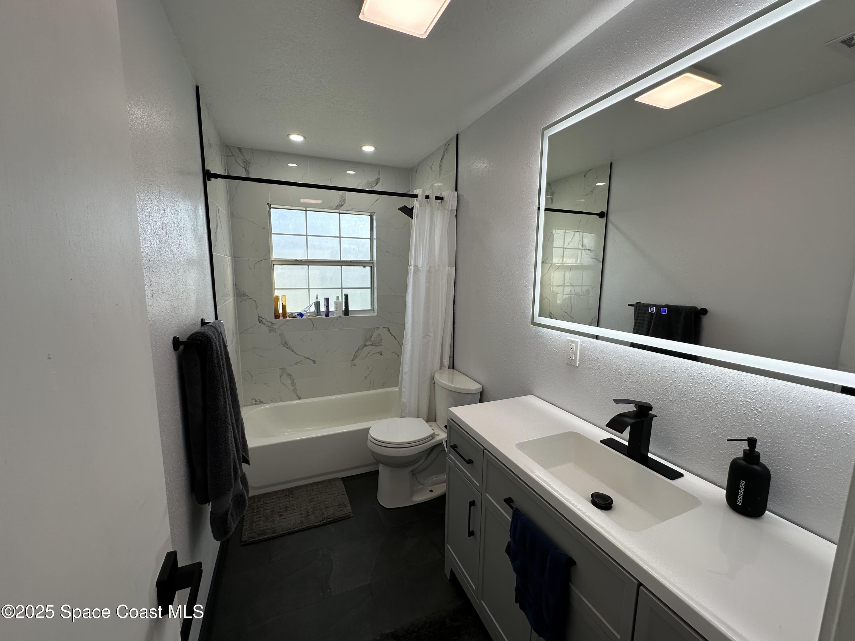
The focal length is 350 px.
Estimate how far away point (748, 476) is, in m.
0.870
